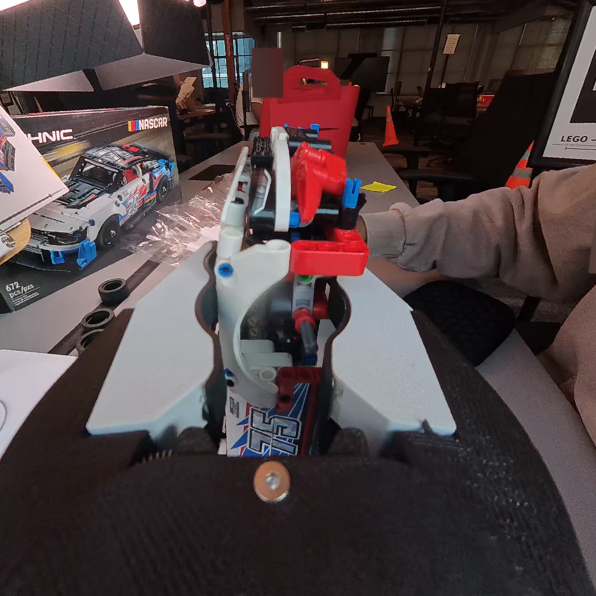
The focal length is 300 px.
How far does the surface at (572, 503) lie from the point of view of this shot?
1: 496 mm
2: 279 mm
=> 2
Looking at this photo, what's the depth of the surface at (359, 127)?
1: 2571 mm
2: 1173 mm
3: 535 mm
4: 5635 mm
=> 1
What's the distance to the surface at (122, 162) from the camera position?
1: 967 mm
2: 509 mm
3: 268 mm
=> 2
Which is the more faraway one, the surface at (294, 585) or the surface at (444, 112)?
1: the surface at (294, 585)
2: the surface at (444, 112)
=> 2
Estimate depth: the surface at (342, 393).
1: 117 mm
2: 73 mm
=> 2
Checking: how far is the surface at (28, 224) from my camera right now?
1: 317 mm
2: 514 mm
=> 1
